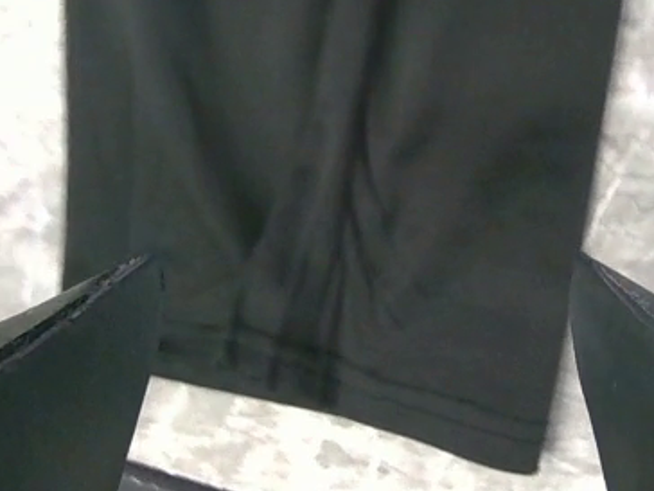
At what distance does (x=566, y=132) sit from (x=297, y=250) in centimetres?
10.3

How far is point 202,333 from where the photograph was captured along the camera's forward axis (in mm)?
287

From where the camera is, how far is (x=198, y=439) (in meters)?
0.302

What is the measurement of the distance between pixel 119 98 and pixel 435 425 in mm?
176

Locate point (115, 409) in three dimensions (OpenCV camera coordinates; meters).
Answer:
(-0.037, 0.029, 0.131)

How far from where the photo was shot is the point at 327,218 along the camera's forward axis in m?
0.253

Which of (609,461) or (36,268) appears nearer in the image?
(609,461)

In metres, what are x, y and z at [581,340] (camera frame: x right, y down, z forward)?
(0.051, 0.019, 0.140)

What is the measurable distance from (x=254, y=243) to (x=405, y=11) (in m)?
0.100

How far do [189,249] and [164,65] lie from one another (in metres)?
0.072

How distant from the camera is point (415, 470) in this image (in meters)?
0.267

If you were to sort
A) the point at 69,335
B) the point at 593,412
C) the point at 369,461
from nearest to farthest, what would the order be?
the point at 69,335
the point at 593,412
the point at 369,461

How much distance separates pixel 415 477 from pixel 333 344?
60 millimetres

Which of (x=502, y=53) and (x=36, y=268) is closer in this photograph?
(x=502, y=53)

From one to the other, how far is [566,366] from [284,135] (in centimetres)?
12.8

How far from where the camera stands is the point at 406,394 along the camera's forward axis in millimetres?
255

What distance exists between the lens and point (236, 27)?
0.261 metres

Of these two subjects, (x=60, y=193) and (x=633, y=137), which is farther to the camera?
(x=60, y=193)

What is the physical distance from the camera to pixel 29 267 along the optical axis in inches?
12.63

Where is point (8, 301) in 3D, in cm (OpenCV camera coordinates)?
(-14.1, 2.4, 32.9)

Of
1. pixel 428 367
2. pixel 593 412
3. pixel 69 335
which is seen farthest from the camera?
pixel 428 367

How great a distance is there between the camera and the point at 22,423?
100 mm

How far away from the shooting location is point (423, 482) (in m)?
0.266
